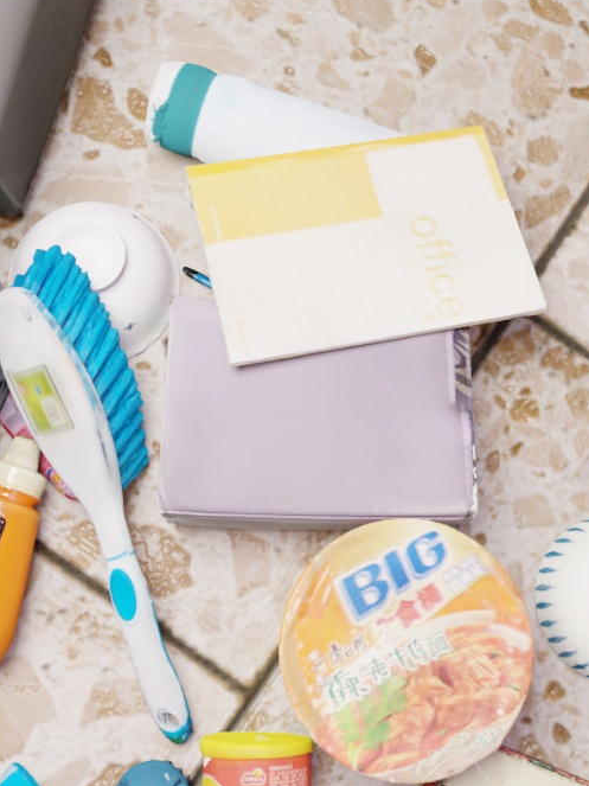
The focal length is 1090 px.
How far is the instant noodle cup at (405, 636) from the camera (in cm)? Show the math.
Endpoints: (408, 519), (410, 784)
Physical span ~ 16.6 cm
Apparent span = sqrt((410 - 408)**2 + (784 - 519)**2) = 265 px
Depth = focal length * physical span / apparent span = 1090 * 16.6 / 265 = 68.3 cm
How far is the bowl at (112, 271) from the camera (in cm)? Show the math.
Endpoints: (29, 229), (166, 327)
Physical span ~ 11.3 cm
Apparent span = sqrt((166 - 29)**2 + (327 - 229)**2) = 168 px
Depth = focal length * physical span / apparent span = 1090 * 11.3 / 168 = 73.3 cm
